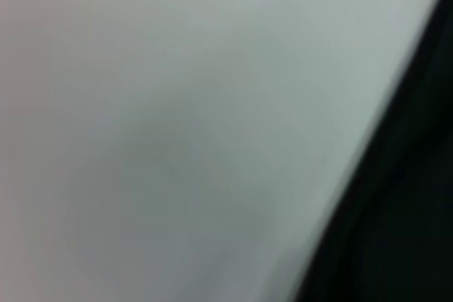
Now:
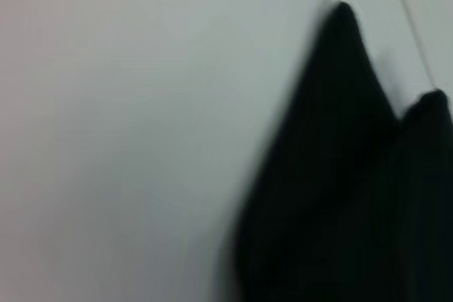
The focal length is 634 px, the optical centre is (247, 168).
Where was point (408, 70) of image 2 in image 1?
out of view
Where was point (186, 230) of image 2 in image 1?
[346, 130]
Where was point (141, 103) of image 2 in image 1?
[337, 16]
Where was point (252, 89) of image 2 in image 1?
[400, 22]
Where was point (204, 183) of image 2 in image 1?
[361, 94]
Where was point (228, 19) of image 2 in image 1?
out of view
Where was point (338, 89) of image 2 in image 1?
out of view
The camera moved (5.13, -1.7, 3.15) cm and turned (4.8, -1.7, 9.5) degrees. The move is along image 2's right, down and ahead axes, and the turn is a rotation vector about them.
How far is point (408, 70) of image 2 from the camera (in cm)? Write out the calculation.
In image 1: out of view, so can't triangulate
Estimated depth ≈ 30.1 cm
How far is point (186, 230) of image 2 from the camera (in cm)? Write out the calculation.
In image 1: (346, 130)
Lens distortion: small
Corrected for the turn = (346, 130) rotated by (-4.8, 1.7, -9.5) degrees = (362, 165)
Disparity in x = 362 - 186 = 176 px
Pixels from centre = 362 - 247 = 115 px
Depth = (focal length * move right - pixels from centre * move ahead) / disparity = (634 * 5.13 - 115 * 3.15) / 176 = (3252.42 - 362.25) / 176 = 2890.17 / 176 = 16.4 cm
